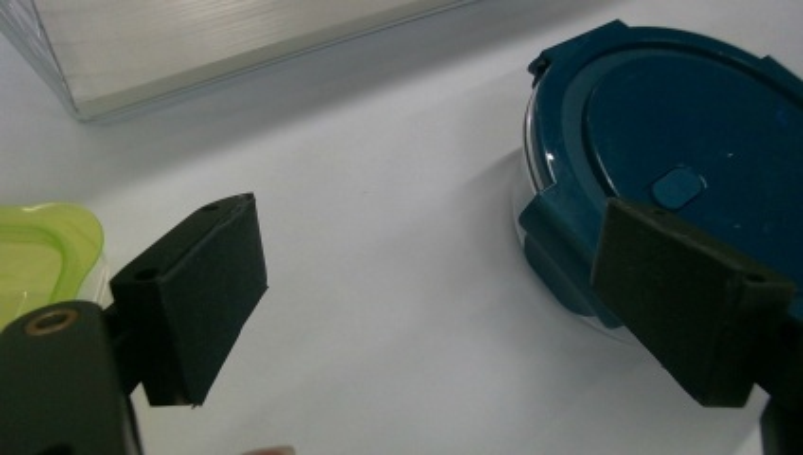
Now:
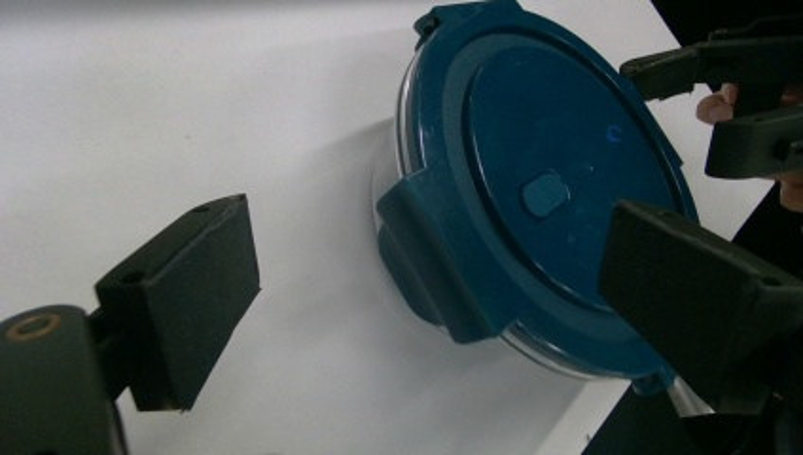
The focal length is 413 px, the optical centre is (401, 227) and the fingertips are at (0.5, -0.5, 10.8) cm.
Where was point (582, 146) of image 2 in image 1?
[714, 138]
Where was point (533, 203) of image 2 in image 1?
[664, 198]
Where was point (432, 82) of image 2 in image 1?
[550, 112]
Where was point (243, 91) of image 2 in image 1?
[398, 151]
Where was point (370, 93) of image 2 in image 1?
[498, 131]
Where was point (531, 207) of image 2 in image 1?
[663, 201]
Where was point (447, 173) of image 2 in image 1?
[575, 184]
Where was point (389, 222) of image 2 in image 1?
[531, 233]
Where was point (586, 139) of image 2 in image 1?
[717, 130]
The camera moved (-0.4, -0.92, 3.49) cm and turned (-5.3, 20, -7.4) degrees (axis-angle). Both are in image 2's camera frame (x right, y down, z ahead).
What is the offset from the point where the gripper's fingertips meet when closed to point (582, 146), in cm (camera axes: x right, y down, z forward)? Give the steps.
Same point in image 1: (714, 138)
Lens distortion: small
Corrected for the turn = (714, 138) rotated by (5.3, -20, 7.4) degrees = (541, 143)
Parallax in x = 541 - 582 = -41 px
Pixels from centre = 541 - 401 = 140 px
Depth = (focal length * move right - pixels from centre * move ahead) / parallax = (413 * (-0.4) - 140 * 3.49) / (-41) = (-165.2 - 488.6) / (-41) = -653.8 / (-41) = 15.9 cm
Right of the camera = (x - centre x) * depth / focal length = (582 - 401) * 15.9 / 413 = 7.0 cm
Down from the camera = (y - centre y) * depth / focal length = (146 - 227) * 15.9 / 413 = -3.1 cm
From the fingertips = (right, down, depth) - fingertips = (7.0, -3.1, 15.9) - (0.5, -0.5, 10.8) = (6.5, -2.6, 5.1) cm
If I closed now, would that point be between the fingertips? no
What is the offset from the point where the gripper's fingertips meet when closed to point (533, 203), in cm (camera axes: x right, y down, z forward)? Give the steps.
Same point in image 1: (664, 198)
Lens distortion: small
Corrected for the turn = (664, 198) rotated by (5.3, -20, 7.4) degrees = (497, 187)
Parallax in x = 497 - 533 = -36 px
Pixels from centre = 497 - 401 = 96 px
Depth = (focal length * move right - pixels from centre * move ahead) / parallax = (413 * (-0.4) - 96 * 3.49) / (-36) = (-165.2 - 335.04) / (-36) = -500.24 / (-36) = 13.9 cm
Right of the camera = (x - centre x) * depth / focal length = (533 - 401) * 13.9 / 413 = 4.4 cm
Down from the camera = (y - centre y) * depth / focal length = (203 - 227) * 13.9 / 413 = -0.8 cm
From the fingertips = (right, down, depth) - fingertips = (4.4, -0.8, 13.9) - (0.5, -0.5, 10.8) = (3.9, -0.3, 3.1) cm
If I closed now, would that point be between the fingertips? no
